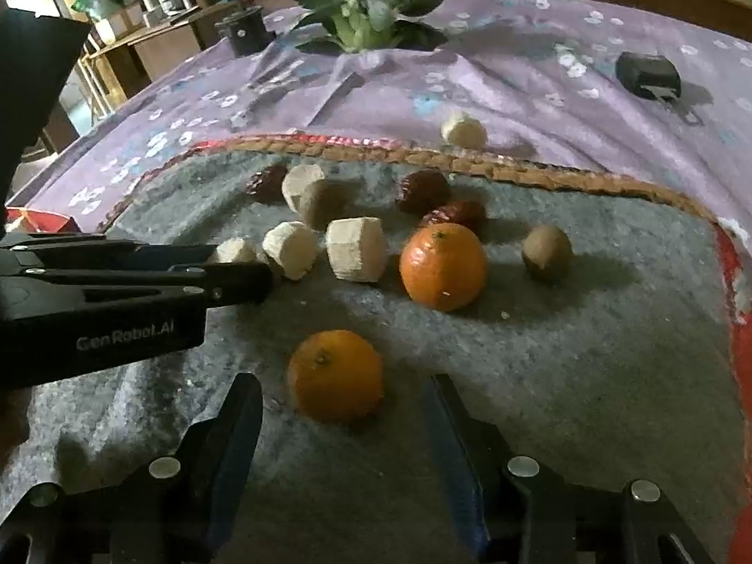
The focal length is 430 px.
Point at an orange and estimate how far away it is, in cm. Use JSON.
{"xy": [333, 374], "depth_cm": 13.6}
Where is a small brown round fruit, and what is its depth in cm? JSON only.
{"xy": [548, 253], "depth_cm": 15.3}
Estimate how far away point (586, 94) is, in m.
0.266
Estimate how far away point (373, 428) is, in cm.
14.5
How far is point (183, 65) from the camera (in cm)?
57.8
